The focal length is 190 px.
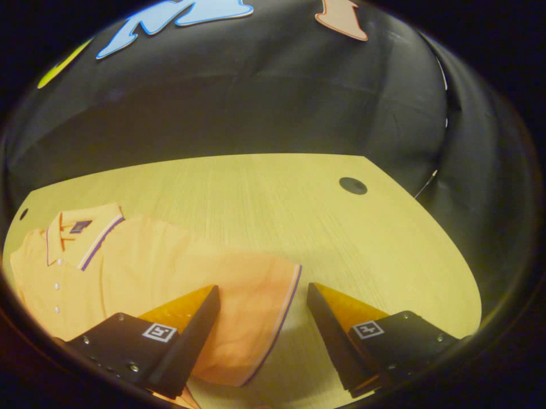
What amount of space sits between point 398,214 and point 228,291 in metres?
0.263

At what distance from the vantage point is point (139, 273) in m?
0.124

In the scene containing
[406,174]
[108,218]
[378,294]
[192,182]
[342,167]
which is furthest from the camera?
[406,174]

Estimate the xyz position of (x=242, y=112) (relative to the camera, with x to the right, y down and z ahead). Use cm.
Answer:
(-5.5, -20.2, 30.4)

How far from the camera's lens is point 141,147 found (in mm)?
286

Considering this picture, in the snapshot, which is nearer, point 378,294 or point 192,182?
point 378,294

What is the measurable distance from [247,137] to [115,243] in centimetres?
31.4

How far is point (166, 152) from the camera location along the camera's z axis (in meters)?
0.313

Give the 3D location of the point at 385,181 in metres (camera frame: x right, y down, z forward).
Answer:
(0.230, -0.054, 0.317)

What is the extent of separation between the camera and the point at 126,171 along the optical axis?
0.892 ft

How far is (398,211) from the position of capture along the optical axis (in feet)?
0.790

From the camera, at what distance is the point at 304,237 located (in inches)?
7.33

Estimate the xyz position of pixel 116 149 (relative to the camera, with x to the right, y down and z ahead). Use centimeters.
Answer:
(-33.4, -14.1, 26.2)

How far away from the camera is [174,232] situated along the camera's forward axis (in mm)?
172

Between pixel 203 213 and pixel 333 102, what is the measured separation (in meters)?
0.360

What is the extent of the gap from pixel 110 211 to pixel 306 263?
0.266 meters

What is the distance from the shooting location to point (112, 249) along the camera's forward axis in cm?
13.6

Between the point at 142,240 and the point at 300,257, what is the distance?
0.552 feet

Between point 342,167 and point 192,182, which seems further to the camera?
point 342,167

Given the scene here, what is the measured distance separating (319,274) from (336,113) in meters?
0.371

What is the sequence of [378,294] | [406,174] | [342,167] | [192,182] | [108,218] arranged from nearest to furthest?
[378,294] < [108,218] < [192,182] < [342,167] < [406,174]

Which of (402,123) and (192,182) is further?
(402,123)

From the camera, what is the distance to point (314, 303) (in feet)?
0.385
